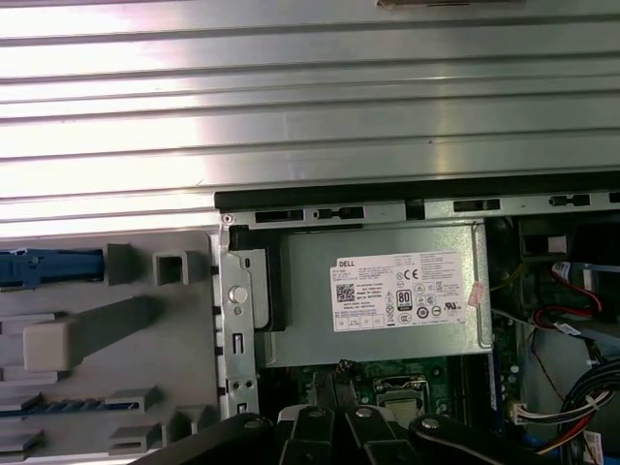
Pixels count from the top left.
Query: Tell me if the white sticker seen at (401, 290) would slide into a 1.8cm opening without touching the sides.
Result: Nope
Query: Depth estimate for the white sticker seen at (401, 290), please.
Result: 22.4cm
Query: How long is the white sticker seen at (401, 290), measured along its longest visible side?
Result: 7.7cm
